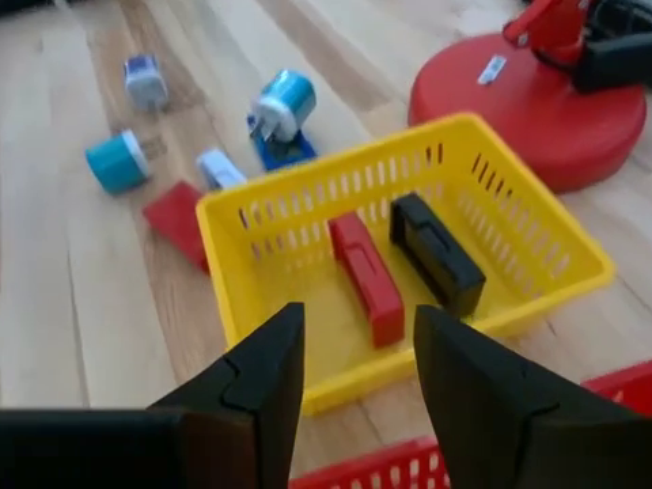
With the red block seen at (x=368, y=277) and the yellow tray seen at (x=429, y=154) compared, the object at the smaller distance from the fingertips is the red block.
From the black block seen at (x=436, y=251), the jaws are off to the left as seen in the photo.
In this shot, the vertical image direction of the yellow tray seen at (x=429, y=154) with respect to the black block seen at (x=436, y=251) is up.
